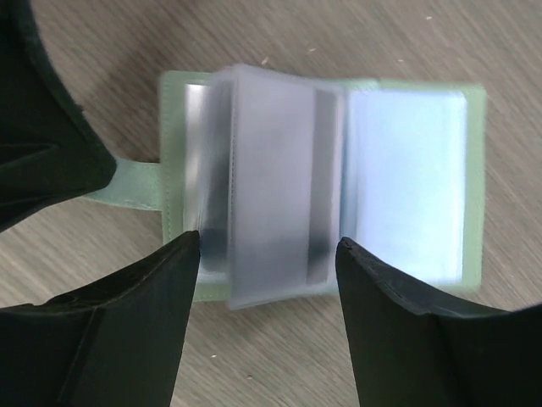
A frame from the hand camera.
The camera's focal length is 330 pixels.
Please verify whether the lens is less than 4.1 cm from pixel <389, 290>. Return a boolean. false
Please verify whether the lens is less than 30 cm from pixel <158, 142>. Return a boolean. true
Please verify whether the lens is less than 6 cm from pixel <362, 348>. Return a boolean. false
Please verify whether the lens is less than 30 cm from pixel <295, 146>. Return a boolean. true
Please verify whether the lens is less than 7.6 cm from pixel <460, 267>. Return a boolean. false
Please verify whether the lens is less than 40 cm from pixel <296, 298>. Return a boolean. true
